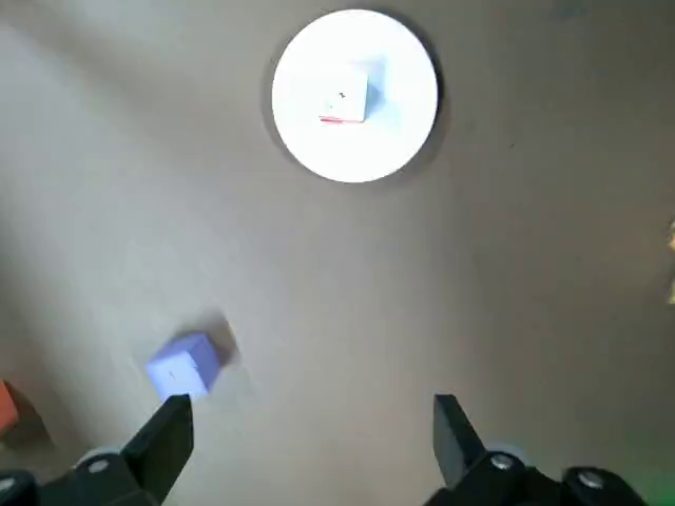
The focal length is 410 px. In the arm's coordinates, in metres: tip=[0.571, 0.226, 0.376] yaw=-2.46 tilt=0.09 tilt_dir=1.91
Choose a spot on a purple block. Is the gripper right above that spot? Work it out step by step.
Purple block: pixel (184, 363)
Spot straight below the gripper: (341, 241)
Error right in the image ≈ -0.188 m
Error up in the image ≈ -0.138 m
Image right, in the arm's axes = (cos(yaw), sin(yaw)) = (cos(-2.46), sin(-2.46)) = (-0.777, -0.630)
Image up, in the arm's axes = (-sin(yaw), cos(yaw)) = (0.630, -0.777)
Move = error right × image right + error up × image up = -0.188 × (-0.777, -0.630) + (-0.138) × (0.630, -0.777) = (0.059, 0.226) m
Goal = tip + move = (0.571, 0.226) + (0.059, 0.226) = (0.630, 0.452) m
Distance to move = √(0.059² + 0.226²) = 0.234 m
Lined up (within 0.02 m)? 0.234 ≥ 0.02, so no
